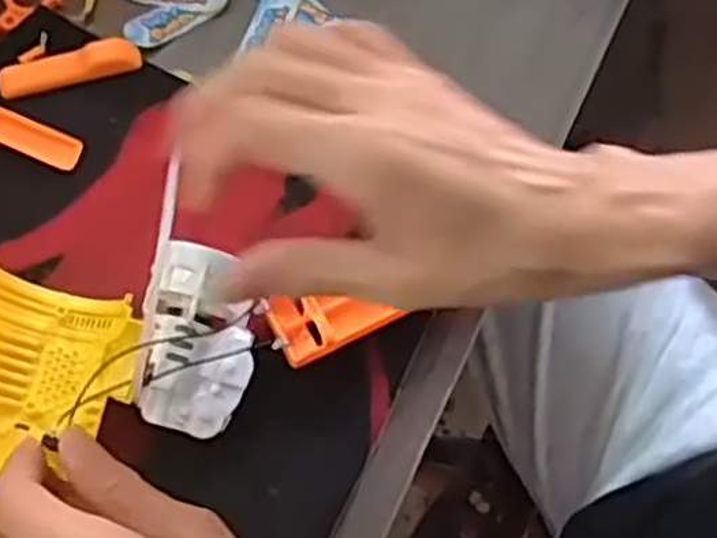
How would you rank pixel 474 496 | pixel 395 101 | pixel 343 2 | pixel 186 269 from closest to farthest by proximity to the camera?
pixel 395 101 → pixel 186 269 → pixel 343 2 → pixel 474 496

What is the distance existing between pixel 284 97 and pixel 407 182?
0.05 metres

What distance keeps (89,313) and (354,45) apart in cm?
15.6

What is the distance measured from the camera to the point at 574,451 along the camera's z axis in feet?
1.72

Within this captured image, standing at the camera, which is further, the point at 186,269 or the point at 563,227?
the point at 186,269

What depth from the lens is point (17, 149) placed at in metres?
0.40

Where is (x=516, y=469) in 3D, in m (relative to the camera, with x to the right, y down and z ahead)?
(0.095, 0.120, 0.571)

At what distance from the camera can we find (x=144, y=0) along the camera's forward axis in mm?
430

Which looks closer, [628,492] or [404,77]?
[404,77]

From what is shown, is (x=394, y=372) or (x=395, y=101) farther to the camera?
(x=394, y=372)

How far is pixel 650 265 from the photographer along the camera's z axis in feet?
1.00

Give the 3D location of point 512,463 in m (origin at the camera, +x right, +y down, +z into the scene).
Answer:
(0.093, 0.117, 0.573)

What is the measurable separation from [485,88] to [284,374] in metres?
0.18

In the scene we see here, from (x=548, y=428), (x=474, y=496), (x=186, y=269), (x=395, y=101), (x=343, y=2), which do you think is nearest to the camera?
(x=395, y=101)

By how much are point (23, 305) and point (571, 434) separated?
30.3 centimetres

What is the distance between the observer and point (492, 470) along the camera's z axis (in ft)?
1.92

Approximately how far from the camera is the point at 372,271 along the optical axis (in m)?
0.29

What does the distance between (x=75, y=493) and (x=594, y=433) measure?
1.022 ft

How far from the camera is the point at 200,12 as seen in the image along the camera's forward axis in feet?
1.41

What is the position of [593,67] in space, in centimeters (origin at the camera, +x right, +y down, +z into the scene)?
(11.1, -9.6, 45.3)

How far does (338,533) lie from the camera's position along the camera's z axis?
0.36m

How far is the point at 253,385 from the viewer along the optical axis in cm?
37.2

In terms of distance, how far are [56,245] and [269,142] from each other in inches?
5.99
